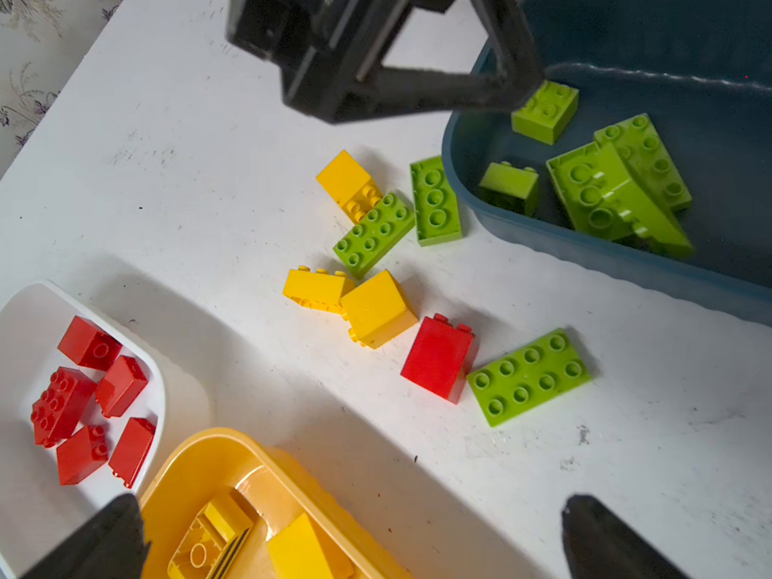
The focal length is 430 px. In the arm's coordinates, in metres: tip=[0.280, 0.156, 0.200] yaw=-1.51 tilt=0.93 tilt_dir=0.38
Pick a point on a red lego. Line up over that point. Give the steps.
Red lego: at (445, 346)
Spot straight below the gripper: (471, 480)
Error right in the picture ≈ -0.002 m
Error up in the picture ≈ 0.070 m
Picture right, in the arm's axes = (cos(yaw), sin(yaw)) = (cos(-1.51), sin(-1.51)) = (0.061, -0.998)
Picture up, in the arm's axes = (-sin(yaw), cos(yaw)) = (0.998, 0.061)
Move = error right × picture right + error up × picture up = -0.002 × (0.061, -0.998) + 0.070 × (0.998, 0.061) = (0.070, 0.006) m
New position = tip + move = (0.280, 0.156) + (0.070, 0.006) = (0.350, 0.162) m
Distance to move = √(0.070² + 0.006²) = 0.070 m
Lined up before the move (within 0.02 m)? 0.070 ≥ 0.02, so no
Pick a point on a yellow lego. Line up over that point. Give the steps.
Yellow lego: at (313, 565)
Spot straight below the gripper: (471, 480)
Error right in the picture ≈ -0.088 m
Error up in the picture ≈ -0.041 m
Picture right, in the arm's axes = (cos(yaw), sin(yaw)) = (cos(-1.51), sin(-1.51)) = (0.061, -0.998)
Picture up, in the arm's axes = (-sin(yaw), cos(yaw)) = (0.998, 0.061)
Move = error right × picture right + error up × picture up = -0.088 × (0.061, -0.998) + (-0.041) × (0.998, 0.061) = (-0.046, 0.085) m
New position = tip + move = (0.280, 0.156) + (-0.046, 0.085) = (0.234, 0.241) m
Distance to move = √((-0.046)² + 0.085²) = 0.097 m
Lined up before the move (within 0.02 m)? 0.097 ≥ 0.02, so no
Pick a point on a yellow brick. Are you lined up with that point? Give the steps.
Yellow brick: at (377, 311)
Spot straight below the gripper: (471, 480)
Error right in the picture ≈ -0.045 m
Error up in the picture ≈ 0.096 m
Picture right, in the arm's axes = (cos(yaw), sin(yaw)) = (cos(-1.51), sin(-1.51)) = (0.061, -0.998)
Picture up, in the arm's axes = (-sin(yaw), cos(yaw)) = (0.998, 0.061)
Move = error right × picture right + error up × picture up = -0.045 × (0.061, -0.998) + 0.096 × (0.998, 0.061) = (0.093, 0.051) m
New position = tip + move = (0.280, 0.156) + (0.093, 0.051) = (0.373, 0.207) m
Distance to move = √(0.093² + 0.051²) = 0.106 m
Lined up (within 0.02 m)? 0.106 ≥ 0.02, so no
